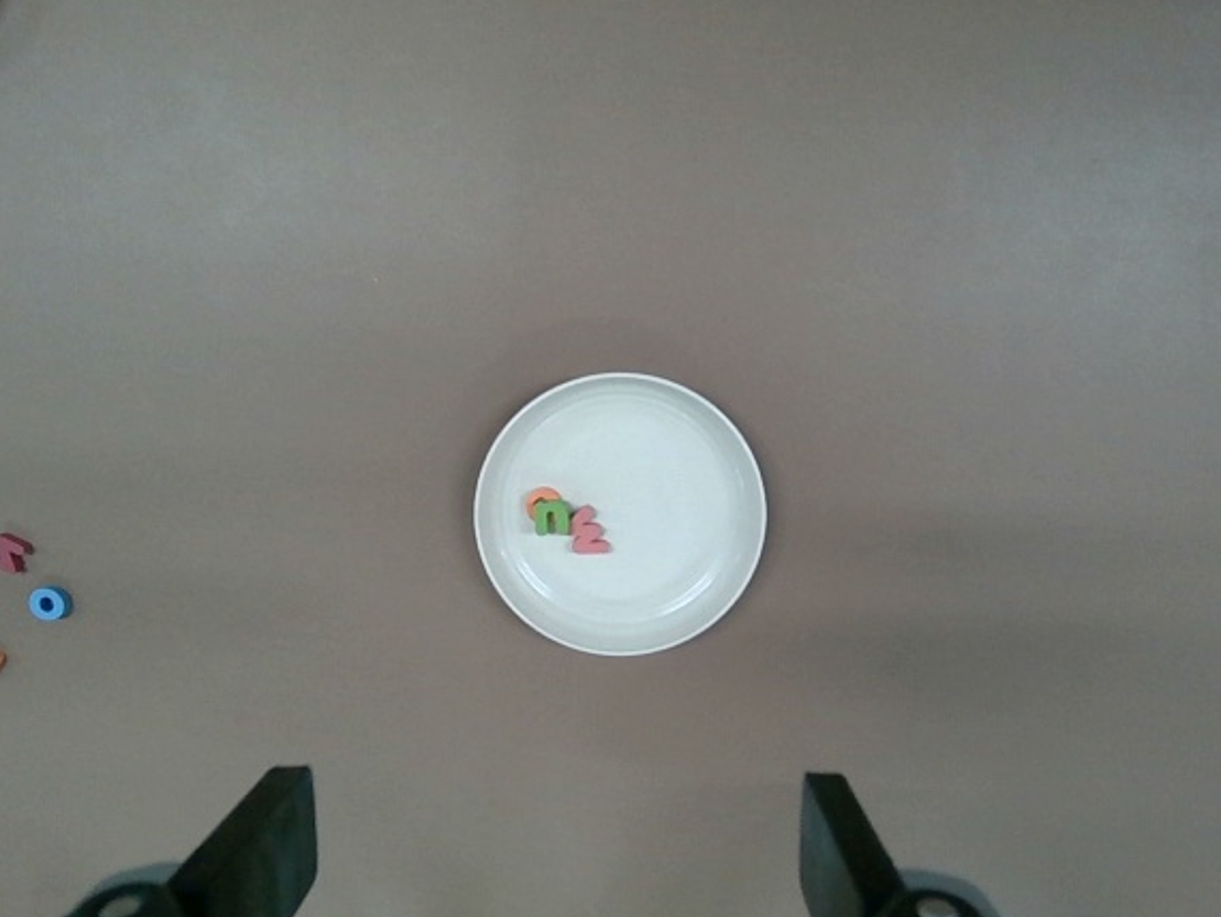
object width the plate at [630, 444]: 0.20 m.
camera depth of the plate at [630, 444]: 0.57 m.
